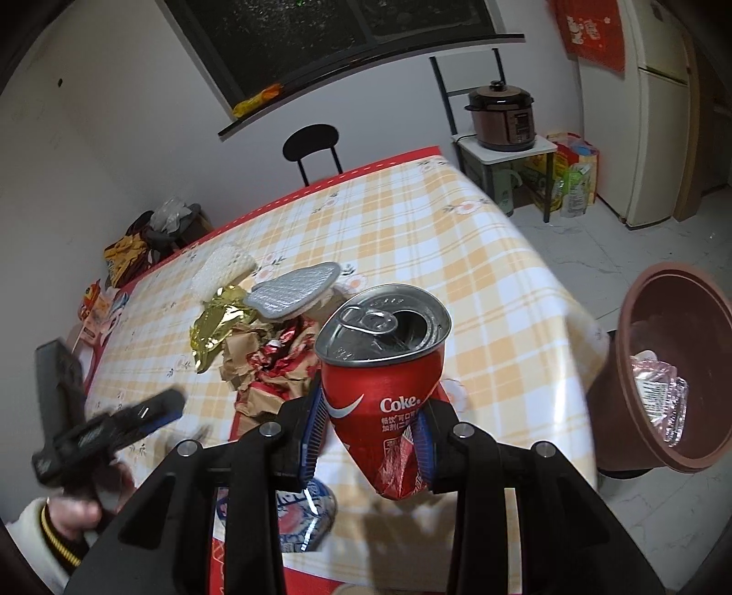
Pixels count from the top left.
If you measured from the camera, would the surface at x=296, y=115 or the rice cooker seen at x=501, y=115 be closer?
The rice cooker seen at x=501, y=115
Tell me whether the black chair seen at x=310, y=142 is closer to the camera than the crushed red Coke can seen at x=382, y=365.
Nope
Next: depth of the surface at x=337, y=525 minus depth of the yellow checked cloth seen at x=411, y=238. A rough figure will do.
-165 millimetres
